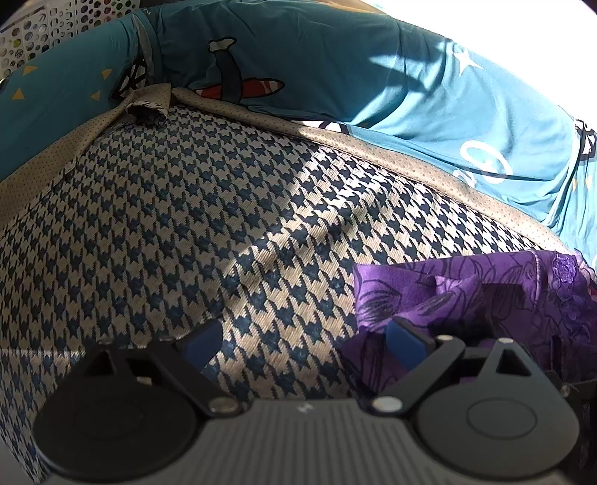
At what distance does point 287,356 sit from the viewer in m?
0.193

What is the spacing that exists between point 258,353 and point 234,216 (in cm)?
12.8

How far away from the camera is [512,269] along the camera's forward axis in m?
0.225

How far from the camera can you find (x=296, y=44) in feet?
0.945

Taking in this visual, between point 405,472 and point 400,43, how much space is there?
0.377m

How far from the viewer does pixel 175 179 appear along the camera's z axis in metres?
0.263

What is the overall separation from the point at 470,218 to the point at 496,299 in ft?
0.365

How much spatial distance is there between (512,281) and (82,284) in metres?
0.409

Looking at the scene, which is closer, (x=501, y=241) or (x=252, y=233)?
(x=252, y=233)

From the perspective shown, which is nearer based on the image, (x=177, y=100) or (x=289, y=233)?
(x=289, y=233)

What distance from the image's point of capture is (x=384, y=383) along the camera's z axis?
6.74 inches

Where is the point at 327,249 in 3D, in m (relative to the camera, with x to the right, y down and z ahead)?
(0.019, -0.007, 0.241)

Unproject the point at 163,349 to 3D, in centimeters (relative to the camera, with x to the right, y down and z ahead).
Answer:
(-4.8, 3.1, 8.3)

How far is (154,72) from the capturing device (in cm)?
35.3

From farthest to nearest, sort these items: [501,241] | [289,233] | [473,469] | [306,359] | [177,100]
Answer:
[177,100]
[501,241]
[289,233]
[306,359]
[473,469]

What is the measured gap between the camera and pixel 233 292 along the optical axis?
0.210 meters

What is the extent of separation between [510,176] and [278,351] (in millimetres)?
346

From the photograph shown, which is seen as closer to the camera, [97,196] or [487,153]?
[97,196]

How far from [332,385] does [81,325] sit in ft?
0.683

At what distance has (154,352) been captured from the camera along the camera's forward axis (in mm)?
80

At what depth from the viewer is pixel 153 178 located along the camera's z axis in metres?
0.260

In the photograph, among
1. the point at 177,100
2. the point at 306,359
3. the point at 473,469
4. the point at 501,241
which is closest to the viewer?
the point at 473,469

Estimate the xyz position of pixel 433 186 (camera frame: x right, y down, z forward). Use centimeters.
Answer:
(15.4, -8.6, 30.3)
